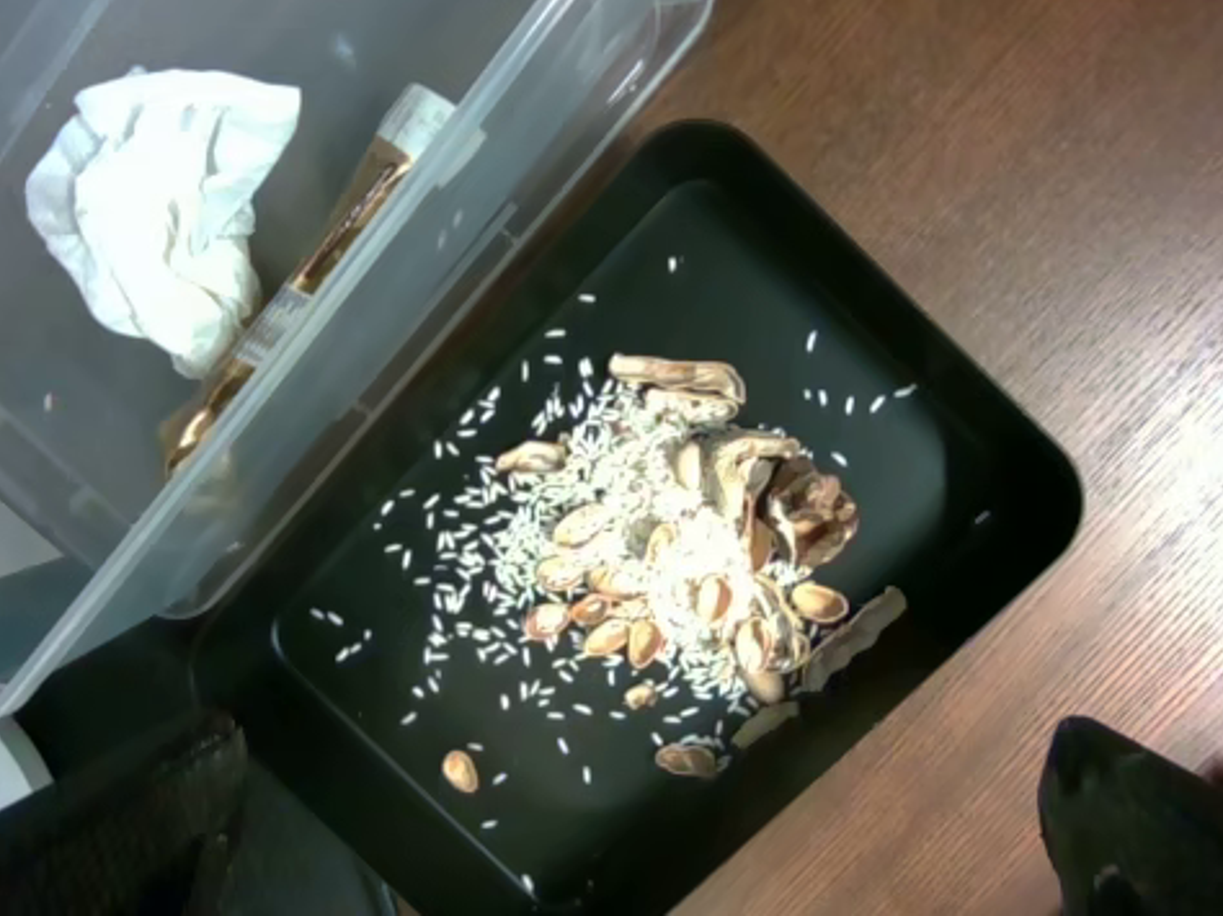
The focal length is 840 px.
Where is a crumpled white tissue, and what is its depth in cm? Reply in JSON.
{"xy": [169, 179], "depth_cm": 27.5}
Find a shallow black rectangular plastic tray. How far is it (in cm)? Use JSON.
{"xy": [958, 478], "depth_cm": 30.1}
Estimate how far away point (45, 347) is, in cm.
32.8
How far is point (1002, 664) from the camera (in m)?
0.311
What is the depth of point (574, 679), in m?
0.323
